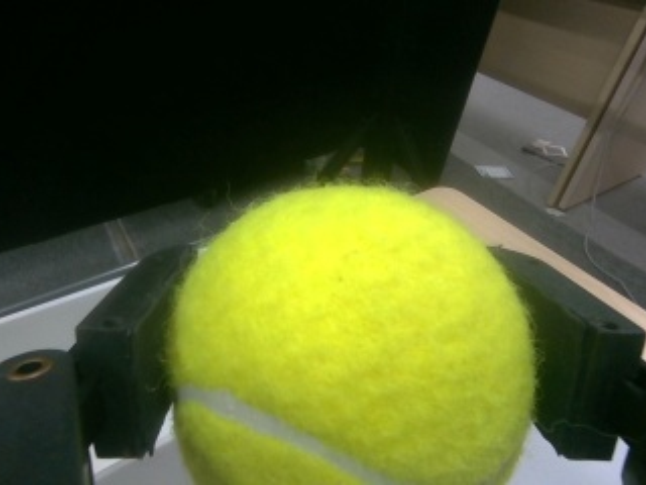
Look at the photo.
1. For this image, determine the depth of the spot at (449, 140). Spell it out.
one hundred thirty-four centimetres
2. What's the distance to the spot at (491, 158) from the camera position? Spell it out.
one hundred ninety-two centimetres
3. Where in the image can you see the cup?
not in view
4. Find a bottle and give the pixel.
bottle not visible
